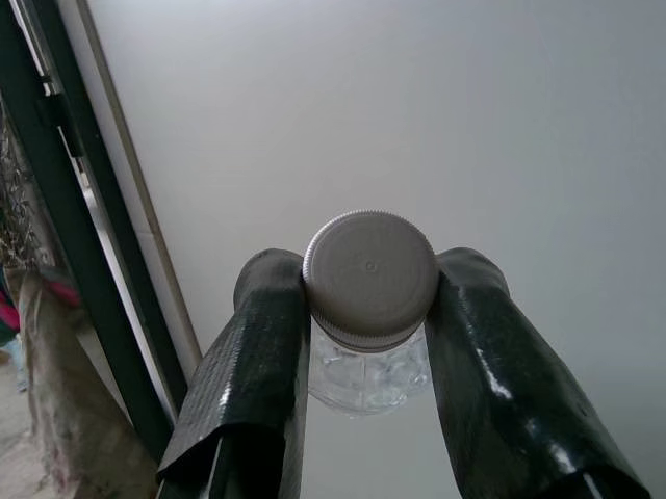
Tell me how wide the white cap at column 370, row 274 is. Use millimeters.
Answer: I'd say 27 millimeters.
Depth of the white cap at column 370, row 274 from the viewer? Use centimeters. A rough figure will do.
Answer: About 9 centimeters from the camera.
